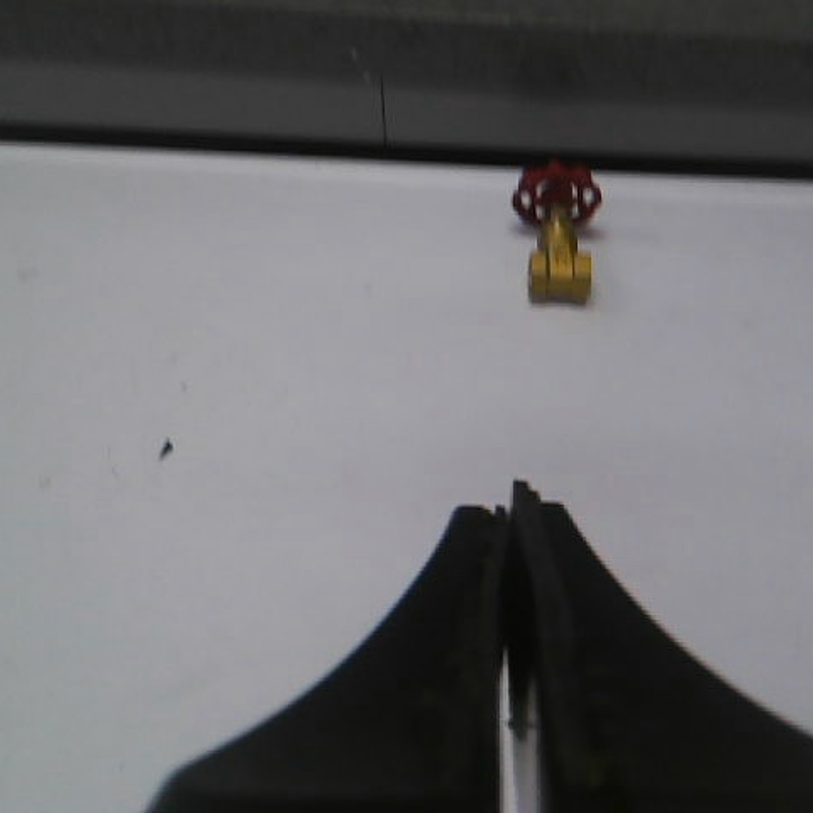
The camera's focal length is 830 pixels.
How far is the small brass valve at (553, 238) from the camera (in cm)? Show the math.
True size ≈ 7.9 cm
Edge pixels: (549, 300), (559, 163)
Size in pixels = √((559 - 549)² + (300 - 163)²) = 137 px
Distance from the camera = focal length × true size / size in pixels = 830 × 7.9 / 137 = 47.9 cm
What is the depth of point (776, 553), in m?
0.367
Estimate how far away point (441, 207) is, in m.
0.520
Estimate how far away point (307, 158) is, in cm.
54.5
